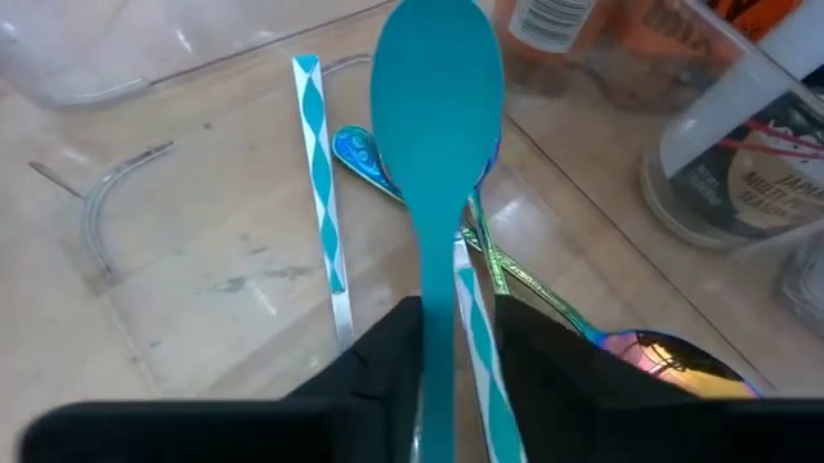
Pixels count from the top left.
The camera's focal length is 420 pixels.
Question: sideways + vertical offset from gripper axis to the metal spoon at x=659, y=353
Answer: Roughly 7.3cm to the right and 3.1cm down.

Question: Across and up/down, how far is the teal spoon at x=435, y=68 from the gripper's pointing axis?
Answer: Go 0.5cm to the left and 5.9cm up.

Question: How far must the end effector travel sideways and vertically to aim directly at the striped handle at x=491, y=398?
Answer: Just 1.4cm to the right and 3.7cm down.

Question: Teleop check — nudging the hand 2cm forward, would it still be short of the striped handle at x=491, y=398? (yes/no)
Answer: no

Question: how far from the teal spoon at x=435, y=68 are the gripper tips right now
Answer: I estimate 6.1cm.

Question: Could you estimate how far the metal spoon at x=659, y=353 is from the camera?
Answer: The depth is 14.2cm.

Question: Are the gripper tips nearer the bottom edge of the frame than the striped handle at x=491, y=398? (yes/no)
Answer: No.

